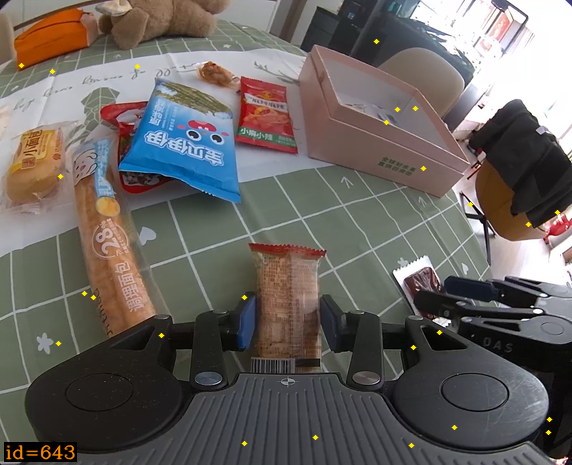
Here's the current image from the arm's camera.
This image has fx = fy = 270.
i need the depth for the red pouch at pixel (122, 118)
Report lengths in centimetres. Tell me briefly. It's 19.0 centimetres away.
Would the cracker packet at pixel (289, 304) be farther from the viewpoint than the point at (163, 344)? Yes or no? Yes.
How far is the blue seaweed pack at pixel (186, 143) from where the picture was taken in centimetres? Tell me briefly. The camera is 18.4 centimetres from the blue seaweed pack at pixel (186, 143).
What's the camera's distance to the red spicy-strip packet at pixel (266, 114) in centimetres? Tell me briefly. I'd estimate 26.8 centimetres.
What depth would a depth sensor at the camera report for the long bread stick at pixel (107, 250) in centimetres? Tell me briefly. The camera is 12.1 centimetres from the long bread stick at pixel (107, 250).
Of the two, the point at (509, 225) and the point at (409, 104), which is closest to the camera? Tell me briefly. The point at (409, 104), I think.
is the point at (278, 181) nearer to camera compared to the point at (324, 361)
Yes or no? No.
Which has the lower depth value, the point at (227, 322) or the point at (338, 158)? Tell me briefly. The nearer one is the point at (227, 322).
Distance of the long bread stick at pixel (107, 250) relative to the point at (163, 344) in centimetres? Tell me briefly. I'd say 8.1 centimetres.
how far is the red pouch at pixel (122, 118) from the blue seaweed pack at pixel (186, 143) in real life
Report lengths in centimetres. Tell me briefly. My estimate is 8.0 centimetres.
